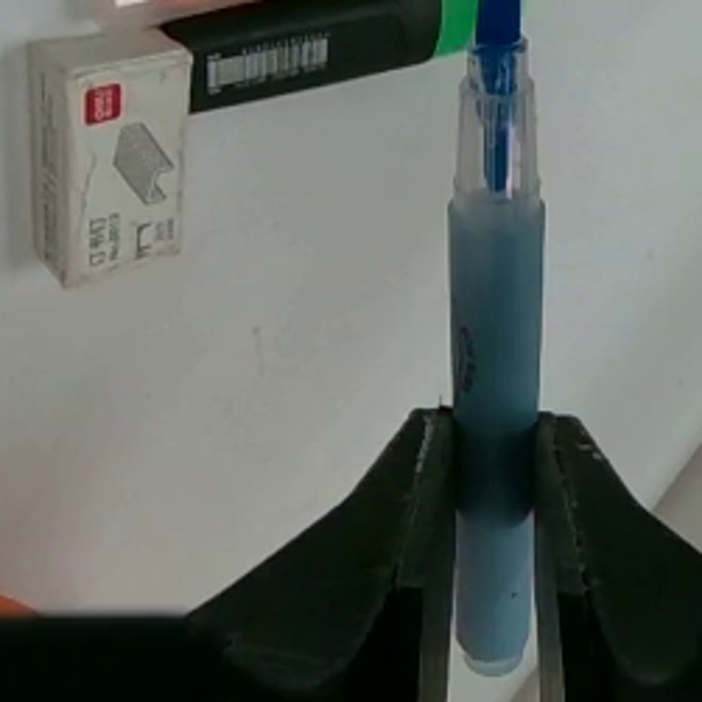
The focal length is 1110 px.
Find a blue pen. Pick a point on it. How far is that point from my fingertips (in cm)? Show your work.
Where the fingertips would meet: at (491, 435), depth ≈ 14.9 cm
Blue pen: at (496, 208), depth ≈ 11.8 cm
Forward = object depth − fingertip depth = 11.8 − 14.9 = -3.1 cm
Right of the fingertips ≈ 0.1 cm
Down from the fingertips ≈ -2.8 cm
Distance = √(forward² + right² + down²) = √((-3.1)² + 0.1² + (-2.8)²) = 4.2 cm
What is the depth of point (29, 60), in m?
0.23
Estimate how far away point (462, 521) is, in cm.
14.0
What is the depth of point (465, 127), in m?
0.12
